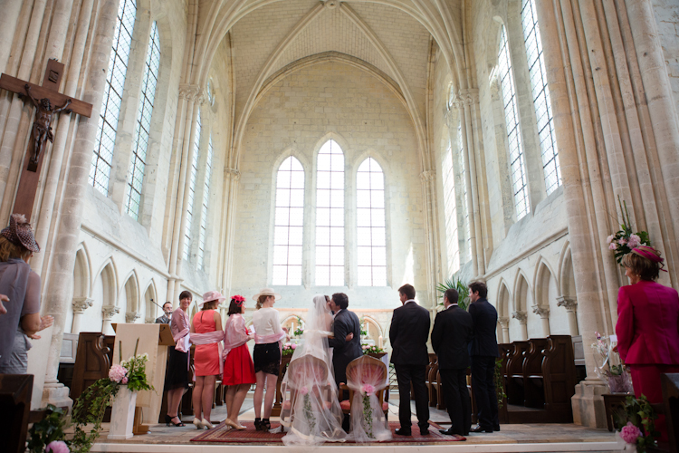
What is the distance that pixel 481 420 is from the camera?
16.4ft

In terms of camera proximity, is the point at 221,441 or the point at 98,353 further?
the point at 98,353

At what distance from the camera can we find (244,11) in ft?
46.9

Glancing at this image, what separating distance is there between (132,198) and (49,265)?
4.73 meters

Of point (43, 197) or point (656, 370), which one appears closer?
point (656, 370)

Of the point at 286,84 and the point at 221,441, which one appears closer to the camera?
the point at 221,441

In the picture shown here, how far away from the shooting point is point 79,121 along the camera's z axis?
643 centimetres

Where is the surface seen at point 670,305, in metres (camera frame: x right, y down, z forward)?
(2.18, 0.52, 3.17)

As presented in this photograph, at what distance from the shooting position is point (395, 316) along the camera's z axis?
4.99 meters

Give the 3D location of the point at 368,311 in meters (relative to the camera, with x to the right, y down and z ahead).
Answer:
(0.93, 2.75, 15.66)

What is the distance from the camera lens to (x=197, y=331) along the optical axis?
17.8 feet

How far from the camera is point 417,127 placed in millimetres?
17453

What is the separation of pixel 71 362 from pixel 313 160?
11.9m

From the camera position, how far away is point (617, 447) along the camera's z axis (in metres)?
3.91

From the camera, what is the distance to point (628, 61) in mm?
6254

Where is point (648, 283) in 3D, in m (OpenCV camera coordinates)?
(2.09, 0.38, 3.26)

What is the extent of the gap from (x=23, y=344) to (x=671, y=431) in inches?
152

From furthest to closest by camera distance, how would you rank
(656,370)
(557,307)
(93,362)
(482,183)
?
(482,183)
(557,307)
(93,362)
(656,370)

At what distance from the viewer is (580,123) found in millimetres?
6703

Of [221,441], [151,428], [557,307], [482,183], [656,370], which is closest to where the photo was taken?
[656,370]

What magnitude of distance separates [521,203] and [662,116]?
4.93 m

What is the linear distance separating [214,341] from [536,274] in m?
6.30

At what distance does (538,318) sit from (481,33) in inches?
293
